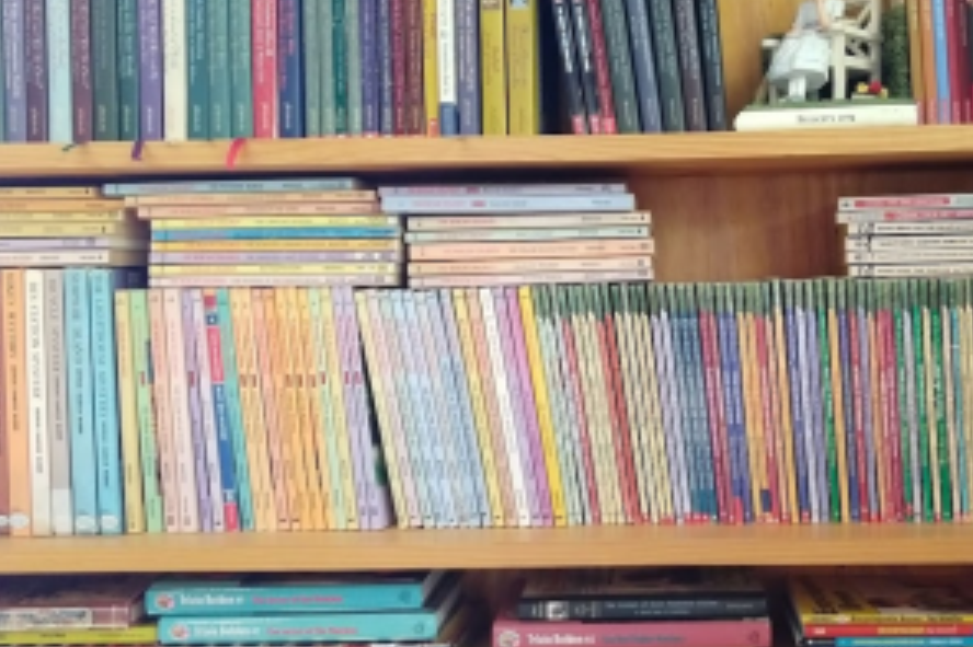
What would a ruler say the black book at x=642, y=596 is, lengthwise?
Approx. 0.18 meters

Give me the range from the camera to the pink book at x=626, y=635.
Approx. 1.41 meters

